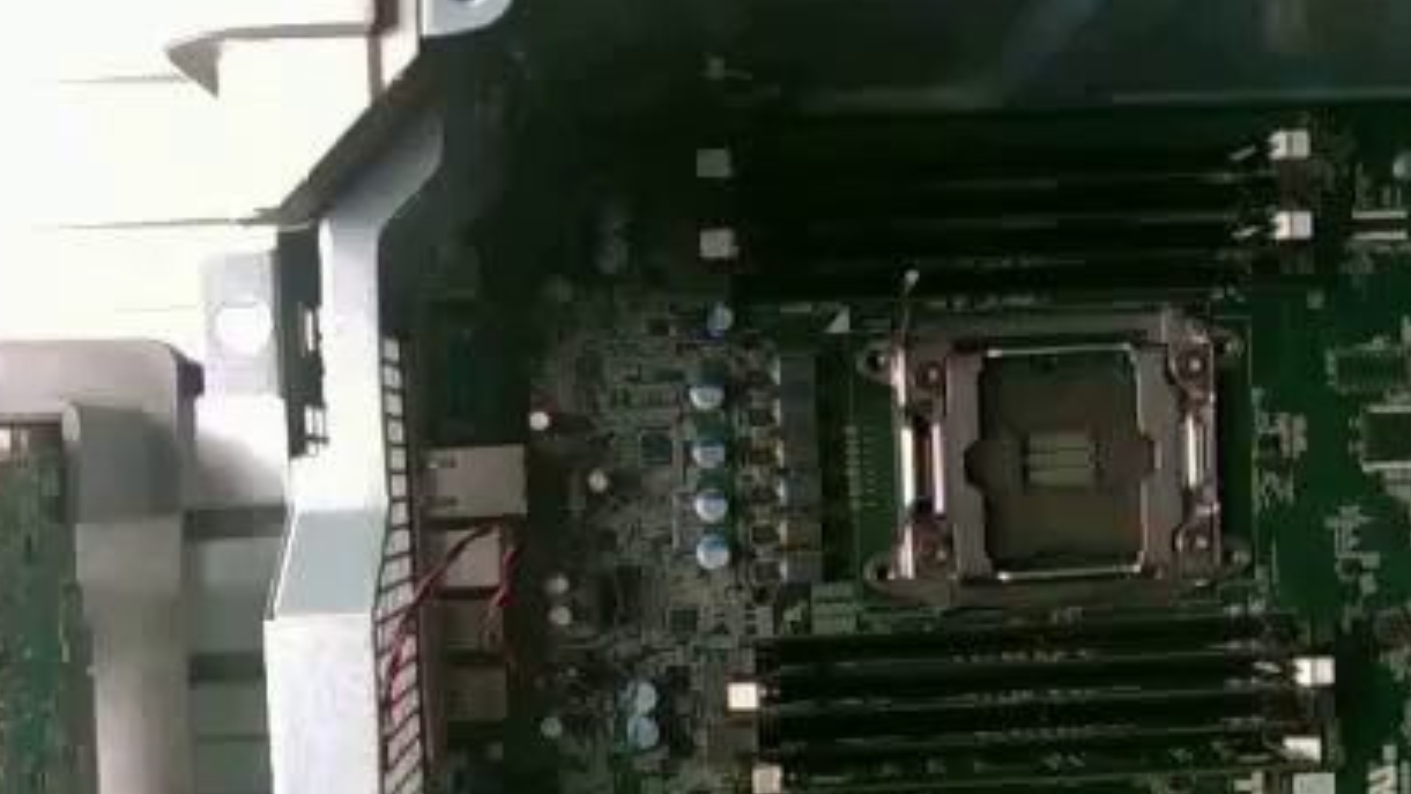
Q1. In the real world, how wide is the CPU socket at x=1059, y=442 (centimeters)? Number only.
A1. 8.3

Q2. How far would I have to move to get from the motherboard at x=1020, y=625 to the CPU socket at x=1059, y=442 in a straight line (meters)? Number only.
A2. 0.049

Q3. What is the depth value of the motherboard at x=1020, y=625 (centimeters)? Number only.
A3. 36.0

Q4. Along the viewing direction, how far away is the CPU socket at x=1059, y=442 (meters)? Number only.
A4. 0.359

